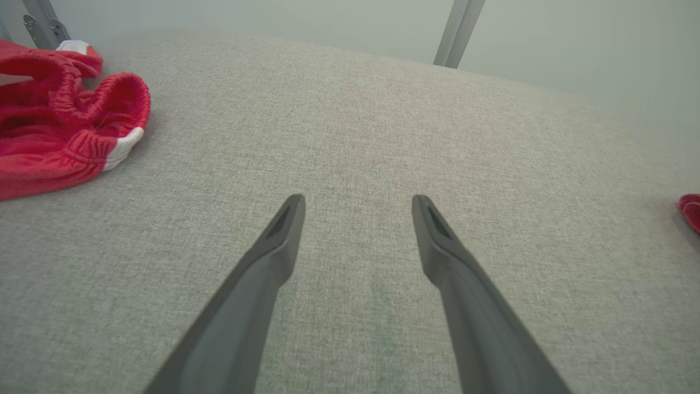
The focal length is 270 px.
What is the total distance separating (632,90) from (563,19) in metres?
0.368

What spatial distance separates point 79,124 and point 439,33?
0.670 meters

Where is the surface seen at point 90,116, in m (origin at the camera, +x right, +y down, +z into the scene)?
(-0.152, -0.047, 0.150)

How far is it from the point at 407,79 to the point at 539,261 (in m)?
0.222

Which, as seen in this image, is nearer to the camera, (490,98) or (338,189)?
(338,189)

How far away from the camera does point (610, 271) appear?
162mm

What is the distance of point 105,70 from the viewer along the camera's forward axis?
0.750ft

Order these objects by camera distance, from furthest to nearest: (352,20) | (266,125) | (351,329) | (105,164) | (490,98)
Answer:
(352,20) → (490,98) → (266,125) → (105,164) → (351,329)

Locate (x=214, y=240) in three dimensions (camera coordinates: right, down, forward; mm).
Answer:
(-71, 23, 141)

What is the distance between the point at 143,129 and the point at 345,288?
159 mm

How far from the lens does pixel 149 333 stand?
0.372ft

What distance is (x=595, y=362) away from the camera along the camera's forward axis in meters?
0.129

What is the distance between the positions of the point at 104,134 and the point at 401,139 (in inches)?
7.89

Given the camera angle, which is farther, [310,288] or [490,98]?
[490,98]

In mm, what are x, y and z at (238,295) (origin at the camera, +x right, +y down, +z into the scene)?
(-28, 25, 68)

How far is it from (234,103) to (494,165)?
215mm

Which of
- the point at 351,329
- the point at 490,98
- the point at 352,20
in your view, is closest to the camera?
the point at 351,329

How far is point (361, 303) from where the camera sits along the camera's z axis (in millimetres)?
133

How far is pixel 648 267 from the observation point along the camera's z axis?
0.549 ft

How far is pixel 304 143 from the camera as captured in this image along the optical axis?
19.6 centimetres

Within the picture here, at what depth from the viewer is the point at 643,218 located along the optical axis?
197 millimetres

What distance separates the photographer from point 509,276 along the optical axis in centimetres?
15.1

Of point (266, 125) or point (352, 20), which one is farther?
point (352, 20)
